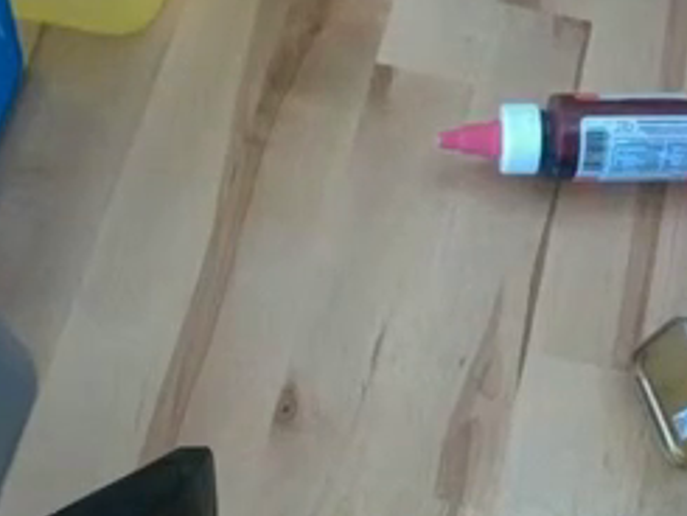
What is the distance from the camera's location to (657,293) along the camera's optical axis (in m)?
0.350

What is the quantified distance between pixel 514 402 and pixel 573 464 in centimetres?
3.2

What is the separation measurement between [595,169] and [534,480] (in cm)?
12.1

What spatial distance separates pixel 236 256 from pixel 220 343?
36 millimetres

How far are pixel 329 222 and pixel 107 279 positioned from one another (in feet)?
0.292

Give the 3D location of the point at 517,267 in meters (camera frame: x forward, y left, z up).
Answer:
(0.357, -0.069, -0.004)

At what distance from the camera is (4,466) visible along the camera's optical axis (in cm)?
33.1

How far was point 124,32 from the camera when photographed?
0.405 m

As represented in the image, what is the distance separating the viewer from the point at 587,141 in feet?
1.124

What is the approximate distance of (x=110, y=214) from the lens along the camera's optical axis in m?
0.374

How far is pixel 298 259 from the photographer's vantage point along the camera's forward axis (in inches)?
14.27

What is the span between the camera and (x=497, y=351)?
0.344m

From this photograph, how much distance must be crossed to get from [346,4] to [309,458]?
0.653 feet

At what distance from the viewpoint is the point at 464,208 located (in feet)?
1.206

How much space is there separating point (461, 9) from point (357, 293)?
13.9 cm

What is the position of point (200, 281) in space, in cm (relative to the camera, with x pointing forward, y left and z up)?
(36.1, 5.5, -1.0)

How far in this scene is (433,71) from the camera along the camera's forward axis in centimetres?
39.3

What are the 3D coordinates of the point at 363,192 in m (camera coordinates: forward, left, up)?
(0.372, -0.009, 0.026)
